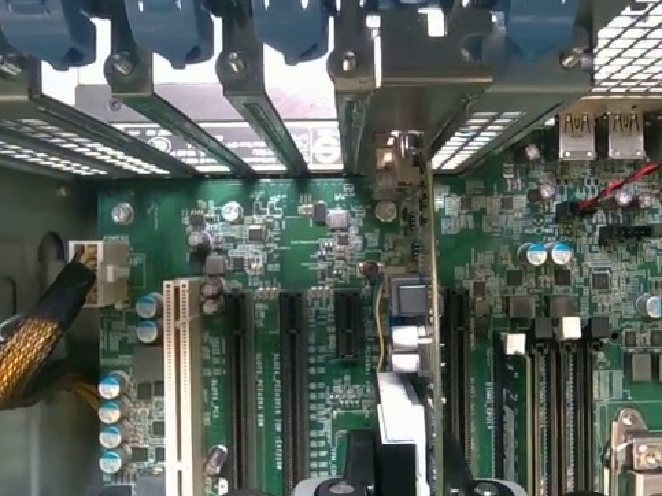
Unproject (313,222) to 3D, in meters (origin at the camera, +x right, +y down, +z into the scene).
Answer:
(-0.007, -0.010, 0.208)

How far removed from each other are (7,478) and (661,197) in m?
0.25

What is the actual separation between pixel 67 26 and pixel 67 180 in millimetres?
126

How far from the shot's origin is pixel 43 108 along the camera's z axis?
0.352 feet

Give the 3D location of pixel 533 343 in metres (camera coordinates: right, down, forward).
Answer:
(0.073, 0.034, 0.190)

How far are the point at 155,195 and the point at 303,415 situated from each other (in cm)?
10.2

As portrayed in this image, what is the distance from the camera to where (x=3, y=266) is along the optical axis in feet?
0.56

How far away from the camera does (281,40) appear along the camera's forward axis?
0.289 ft

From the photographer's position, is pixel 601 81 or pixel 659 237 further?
pixel 659 237

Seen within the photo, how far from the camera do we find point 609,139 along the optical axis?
188 mm

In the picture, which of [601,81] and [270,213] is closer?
[601,81]

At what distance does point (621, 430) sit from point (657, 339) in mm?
38

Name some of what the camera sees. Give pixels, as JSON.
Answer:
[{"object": "gpu", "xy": [402, 350]}]

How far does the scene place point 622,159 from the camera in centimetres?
19.2

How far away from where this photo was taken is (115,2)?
95 mm

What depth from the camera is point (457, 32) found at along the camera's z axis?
95 millimetres

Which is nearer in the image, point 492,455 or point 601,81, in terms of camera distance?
point 601,81

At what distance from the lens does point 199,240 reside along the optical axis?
0.678ft
